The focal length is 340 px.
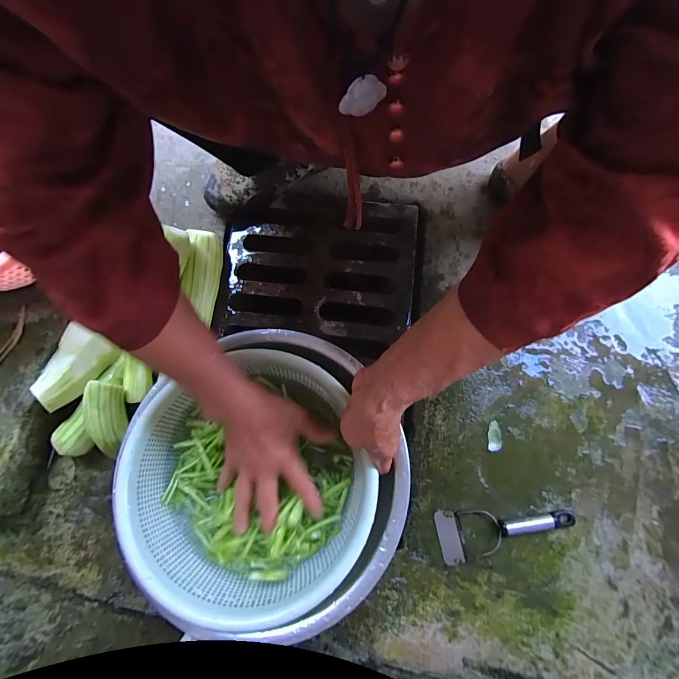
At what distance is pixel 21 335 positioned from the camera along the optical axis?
45.1 centimetres

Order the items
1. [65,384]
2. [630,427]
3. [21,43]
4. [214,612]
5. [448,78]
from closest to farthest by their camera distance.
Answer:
[21,43] → [448,78] → [214,612] → [65,384] → [630,427]

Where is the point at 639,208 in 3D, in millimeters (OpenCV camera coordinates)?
(162, -70, 185)

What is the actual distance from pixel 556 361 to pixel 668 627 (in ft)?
1.10

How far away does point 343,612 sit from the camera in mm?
337

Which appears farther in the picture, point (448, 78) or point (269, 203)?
point (269, 203)

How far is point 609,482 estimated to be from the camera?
45.6cm

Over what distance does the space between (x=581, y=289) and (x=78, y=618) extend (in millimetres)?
589

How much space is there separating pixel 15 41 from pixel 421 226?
499mm

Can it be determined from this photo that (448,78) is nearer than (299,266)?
Yes

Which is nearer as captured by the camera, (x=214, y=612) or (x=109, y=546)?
(x=214, y=612)

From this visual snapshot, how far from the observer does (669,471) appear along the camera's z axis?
459 millimetres

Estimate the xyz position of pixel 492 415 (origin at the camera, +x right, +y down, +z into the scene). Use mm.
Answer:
(212, 105, 474)

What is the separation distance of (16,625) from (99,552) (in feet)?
0.29

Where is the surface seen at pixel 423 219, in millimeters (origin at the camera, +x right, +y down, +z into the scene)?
(138, -198, 564)

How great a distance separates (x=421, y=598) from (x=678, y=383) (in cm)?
46.5

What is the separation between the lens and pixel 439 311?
28.5 centimetres

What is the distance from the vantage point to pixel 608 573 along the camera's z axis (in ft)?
1.40

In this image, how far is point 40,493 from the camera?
0.46m

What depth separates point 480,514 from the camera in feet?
1.44

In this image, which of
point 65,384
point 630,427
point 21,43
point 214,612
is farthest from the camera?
point 630,427

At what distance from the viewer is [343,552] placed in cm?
35.5

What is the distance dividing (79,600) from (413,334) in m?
0.51
